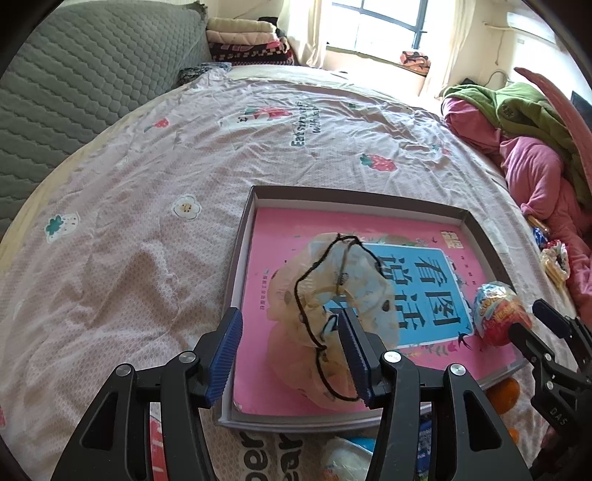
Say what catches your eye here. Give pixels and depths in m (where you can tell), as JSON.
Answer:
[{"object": "red wrapped egg toy", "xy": [500, 311]}, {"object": "shallow grey box", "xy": [247, 222], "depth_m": 0.213}]

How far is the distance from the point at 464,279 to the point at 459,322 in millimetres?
63

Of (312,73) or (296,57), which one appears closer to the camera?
(312,73)

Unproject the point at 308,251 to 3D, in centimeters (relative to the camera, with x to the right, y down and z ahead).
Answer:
(1.0, -0.2, 14.4)

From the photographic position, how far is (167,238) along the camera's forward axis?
0.210 meters

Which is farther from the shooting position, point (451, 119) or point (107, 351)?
point (451, 119)

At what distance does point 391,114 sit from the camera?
1.813 ft

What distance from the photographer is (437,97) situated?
5.996ft

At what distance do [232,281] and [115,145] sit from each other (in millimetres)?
438

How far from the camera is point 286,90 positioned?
58.3cm

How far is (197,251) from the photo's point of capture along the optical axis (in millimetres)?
211

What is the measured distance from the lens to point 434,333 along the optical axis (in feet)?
0.555

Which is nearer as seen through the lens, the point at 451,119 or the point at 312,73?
the point at 451,119

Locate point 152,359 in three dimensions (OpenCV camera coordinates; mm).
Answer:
(-110, 84, 142)

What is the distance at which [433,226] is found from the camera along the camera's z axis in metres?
0.262

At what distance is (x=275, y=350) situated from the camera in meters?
0.137

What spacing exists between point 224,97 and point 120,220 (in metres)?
0.479
